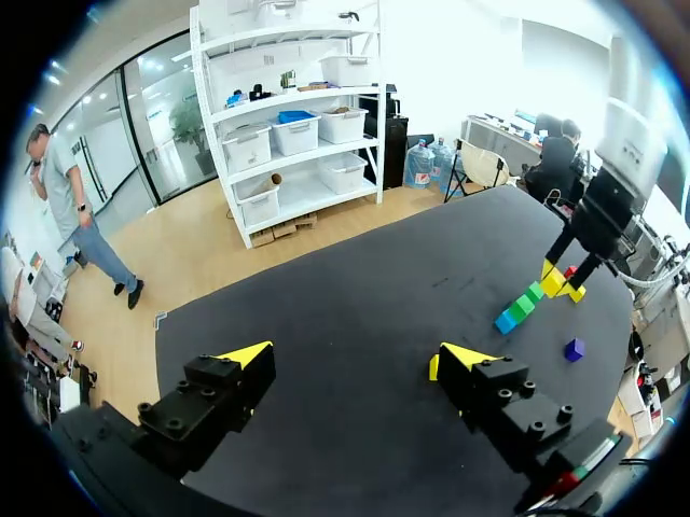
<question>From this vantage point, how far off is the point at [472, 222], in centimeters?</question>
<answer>51.6cm.</answer>
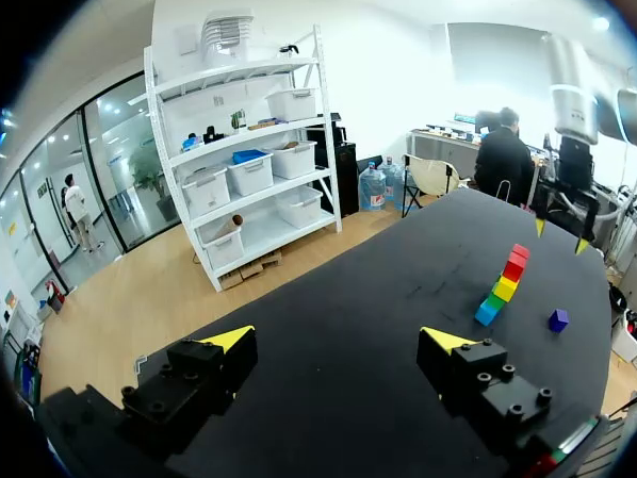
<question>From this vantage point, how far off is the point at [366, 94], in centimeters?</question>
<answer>202.0cm.</answer>
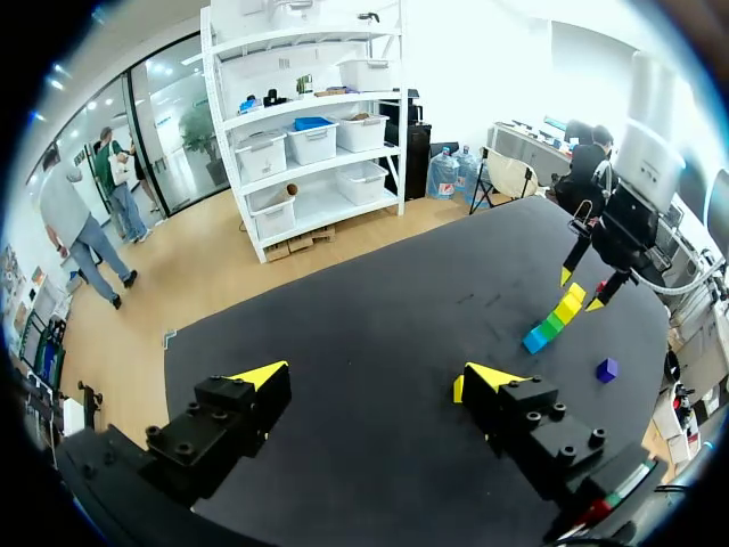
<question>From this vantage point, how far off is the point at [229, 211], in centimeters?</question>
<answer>200.7cm.</answer>
